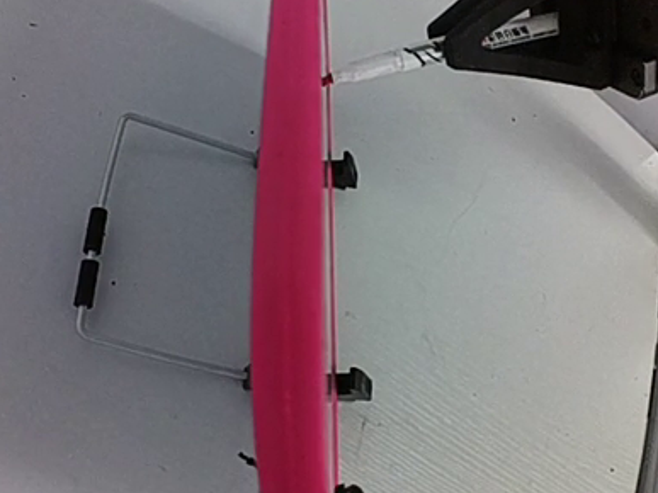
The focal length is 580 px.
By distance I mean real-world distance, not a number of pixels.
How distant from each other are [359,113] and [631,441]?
363 mm

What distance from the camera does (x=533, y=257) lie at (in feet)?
1.563

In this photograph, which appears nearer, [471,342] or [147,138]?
[147,138]

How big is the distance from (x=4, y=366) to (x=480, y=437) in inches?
11.72

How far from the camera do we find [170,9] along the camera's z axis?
0.436 m

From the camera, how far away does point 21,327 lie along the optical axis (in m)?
0.279

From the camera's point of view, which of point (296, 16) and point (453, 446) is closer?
point (296, 16)

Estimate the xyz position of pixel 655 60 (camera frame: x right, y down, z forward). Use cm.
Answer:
(14.0, -7.8, 21.2)

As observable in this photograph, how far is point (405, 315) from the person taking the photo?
0.392 m

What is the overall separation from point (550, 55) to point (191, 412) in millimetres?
253

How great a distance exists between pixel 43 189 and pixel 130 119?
8.2cm

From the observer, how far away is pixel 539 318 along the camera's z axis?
44.6 centimetres

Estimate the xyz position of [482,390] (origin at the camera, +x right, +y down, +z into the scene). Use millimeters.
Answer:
(107, 101, 389)

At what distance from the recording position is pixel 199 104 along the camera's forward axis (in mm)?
401

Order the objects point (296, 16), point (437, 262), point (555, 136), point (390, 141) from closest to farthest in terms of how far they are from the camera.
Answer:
point (296, 16) < point (437, 262) < point (390, 141) < point (555, 136)

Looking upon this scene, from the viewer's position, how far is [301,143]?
0.054m

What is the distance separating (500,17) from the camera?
0.697 feet
